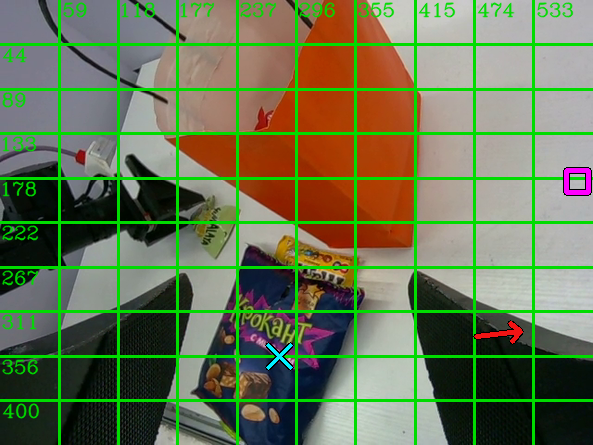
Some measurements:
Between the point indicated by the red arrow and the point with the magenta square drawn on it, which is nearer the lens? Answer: The point indicated by the red arrow.
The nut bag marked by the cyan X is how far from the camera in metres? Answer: 0.413 meters.
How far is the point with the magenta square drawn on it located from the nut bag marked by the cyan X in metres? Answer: 0.364 meters.
